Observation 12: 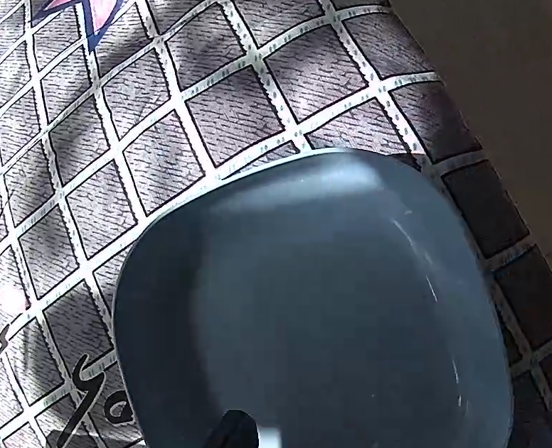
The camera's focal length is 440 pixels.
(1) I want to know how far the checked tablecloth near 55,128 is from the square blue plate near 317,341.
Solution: Approximately 6.0 inches.
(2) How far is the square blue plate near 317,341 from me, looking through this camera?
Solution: Approximately 5.7 inches.
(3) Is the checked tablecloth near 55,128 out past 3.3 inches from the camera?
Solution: Yes.
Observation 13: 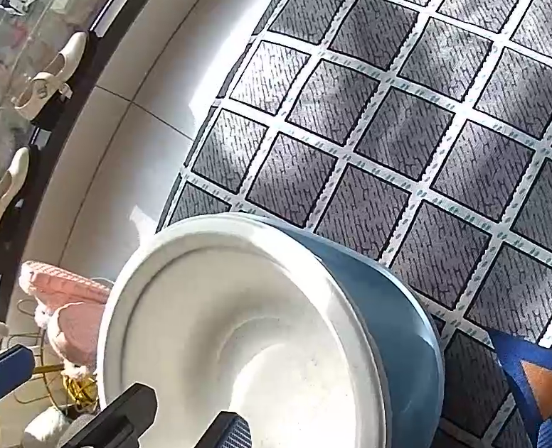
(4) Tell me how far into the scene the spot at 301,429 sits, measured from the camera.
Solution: Approximately 11.2 inches.
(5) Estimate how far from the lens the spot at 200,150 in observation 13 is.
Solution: Approximately 16.2 inches.
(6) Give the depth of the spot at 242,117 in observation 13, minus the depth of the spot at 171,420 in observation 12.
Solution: 10.0 inches.
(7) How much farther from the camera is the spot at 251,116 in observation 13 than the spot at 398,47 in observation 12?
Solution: 9.1 inches.
